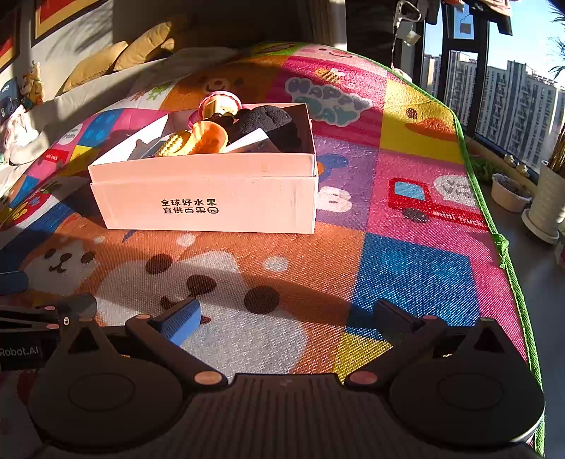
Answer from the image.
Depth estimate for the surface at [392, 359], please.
6.3 cm.
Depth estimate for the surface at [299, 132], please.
24.1 cm.
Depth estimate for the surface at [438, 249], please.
19.9 cm.
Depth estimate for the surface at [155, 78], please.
72.9 cm.
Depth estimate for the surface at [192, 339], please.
13.9 cm.
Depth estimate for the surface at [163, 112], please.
40.5 cm.
